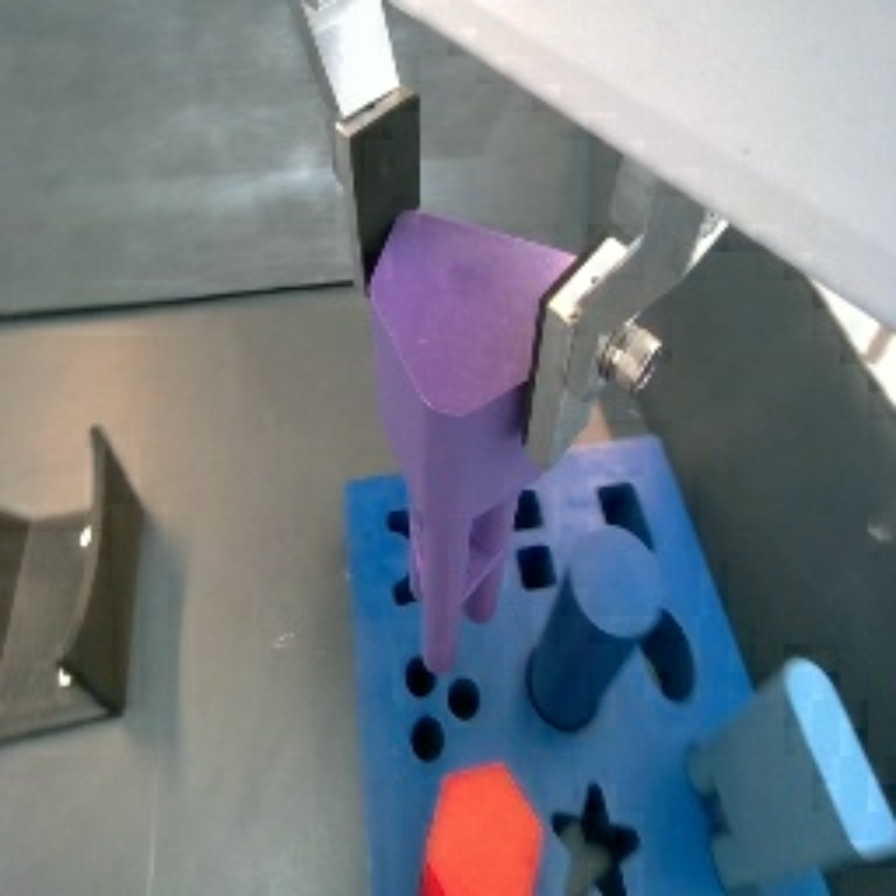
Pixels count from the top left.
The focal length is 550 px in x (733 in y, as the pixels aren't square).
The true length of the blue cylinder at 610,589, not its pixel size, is 9.8 cm.
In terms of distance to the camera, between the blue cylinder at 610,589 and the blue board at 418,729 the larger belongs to the blue board.
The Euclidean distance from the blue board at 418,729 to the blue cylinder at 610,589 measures 13.6 cm.
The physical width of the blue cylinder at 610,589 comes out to 4.0 cm.
